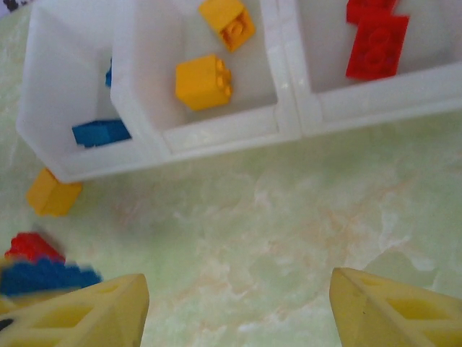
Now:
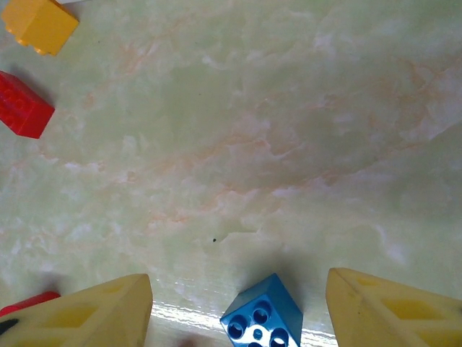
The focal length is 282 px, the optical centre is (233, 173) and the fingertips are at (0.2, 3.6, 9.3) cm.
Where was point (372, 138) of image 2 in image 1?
[309, 276]
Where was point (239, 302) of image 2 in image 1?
out of view
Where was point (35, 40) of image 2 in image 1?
[50, 209]
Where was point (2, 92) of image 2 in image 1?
[24, 253]
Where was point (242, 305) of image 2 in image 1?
out of view
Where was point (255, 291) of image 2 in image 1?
out of view
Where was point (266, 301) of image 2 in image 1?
out of view
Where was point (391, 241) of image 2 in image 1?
out of view
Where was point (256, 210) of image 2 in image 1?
[227, 344]
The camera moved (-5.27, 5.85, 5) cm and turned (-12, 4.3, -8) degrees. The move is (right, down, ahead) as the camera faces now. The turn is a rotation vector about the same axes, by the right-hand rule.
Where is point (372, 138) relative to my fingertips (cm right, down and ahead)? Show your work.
Match in image 1: (309, 276)
Lens distortion: small
Without the rotation = (309, 276) rotated by (12, -4.3, 8) degrees = (273, 219)
Parallax in x = 273 - 372 = -99 px
Pixels from centre = 273 - 233 = 40 px
Depth = (focal length * move right - pixels from centre * move ahead) / parallax = (282 * (-5.27) - 40 * 5) / (-99) = (-1486.14 - 200) / (-99) = -1686.14 / (-99) = 17.0 cm
Right of the camera = (x - centre x) * depth / focal length = (372 - 233) * 17.0 / 282 = 8.4 cm
Down from the camera = (y - centre y) * depth / focal length = (138 - 173) * 17.0 / 282 = -2.1 cm
From the fingertips = (right, down, depth) - fingertips = (8.4, -2.1, 17.0) - (0.2, 3.6, 9.3) = (8.2, -5.7, 7.7) cm
Between the fingers? no
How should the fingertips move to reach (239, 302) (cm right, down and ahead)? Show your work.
Match in image 1: out of view, so can't triangulate
Depth: about 16.5 cm
Right of the camera = (x - centre x) * depth / focal length = (239 - 233) * 16.5 / 282 = 0.4 cm
Down from the camera = (y - centre y) * depth / focal length = (302 - 173) * 16.5 / 282 = 7.5 cm
From the fingertips = (right, down, depth) - fingertips = (0.4, 7.5, 16.5) - (0.2, 3.6, 9.3) = (0.2, 3.9, 7.2) cm
Between the fingers? no
